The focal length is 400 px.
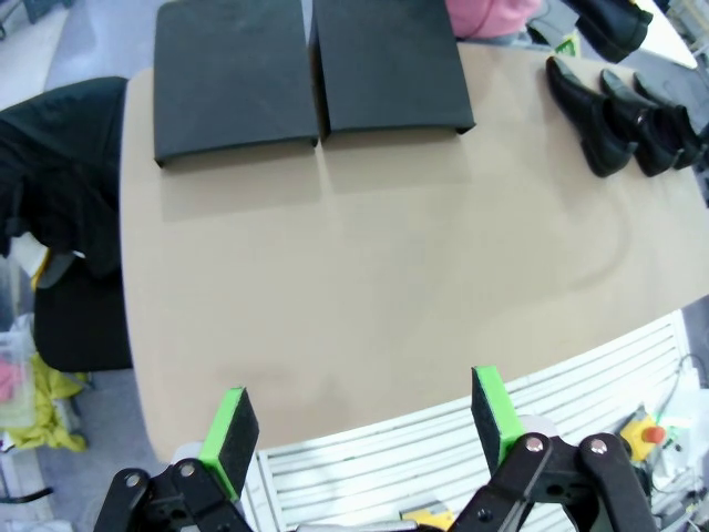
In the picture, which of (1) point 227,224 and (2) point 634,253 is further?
(2) point 634,253

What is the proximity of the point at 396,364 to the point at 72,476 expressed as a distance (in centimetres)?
142.6

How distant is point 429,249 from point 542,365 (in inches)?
9.42

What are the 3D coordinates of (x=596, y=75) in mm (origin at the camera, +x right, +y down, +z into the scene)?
(548, -450, 730)

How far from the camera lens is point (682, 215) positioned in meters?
0.685

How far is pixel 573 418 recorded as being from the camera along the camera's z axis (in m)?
0.673

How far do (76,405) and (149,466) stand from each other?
13.89 inches

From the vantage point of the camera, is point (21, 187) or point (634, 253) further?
point (21, 187)

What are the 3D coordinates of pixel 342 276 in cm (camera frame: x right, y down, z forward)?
(-1.8, 0.5, 51.9)

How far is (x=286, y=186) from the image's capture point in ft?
1.754

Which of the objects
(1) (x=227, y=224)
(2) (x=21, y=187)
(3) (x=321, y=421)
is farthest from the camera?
(2) (x=21, y=187)

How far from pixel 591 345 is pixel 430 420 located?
29.1cm

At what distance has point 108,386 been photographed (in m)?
1.220

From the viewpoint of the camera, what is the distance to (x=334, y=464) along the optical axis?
1.928ft

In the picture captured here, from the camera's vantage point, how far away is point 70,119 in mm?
666

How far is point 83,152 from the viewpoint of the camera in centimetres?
70.4

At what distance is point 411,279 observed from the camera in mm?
535
